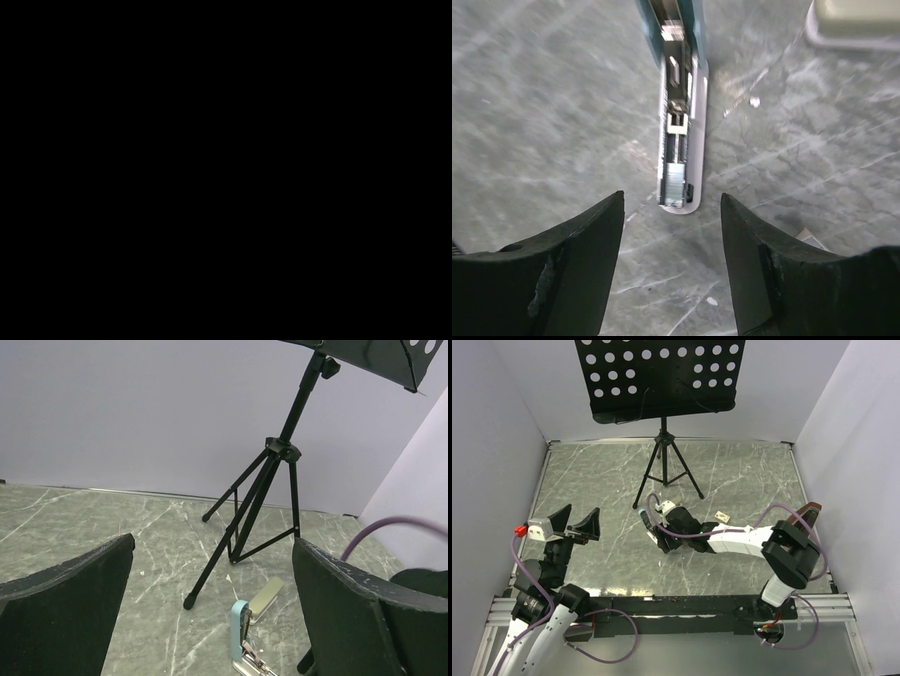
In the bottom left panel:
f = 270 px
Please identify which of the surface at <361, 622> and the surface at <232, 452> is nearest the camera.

the surface at <361, 622>

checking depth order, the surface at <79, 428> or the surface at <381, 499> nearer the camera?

the surface at <79, 428>

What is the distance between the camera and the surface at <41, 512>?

58.4 centimetres

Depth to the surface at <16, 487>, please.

62.8 centimetres

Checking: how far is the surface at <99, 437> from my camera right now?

65.0 centimetres

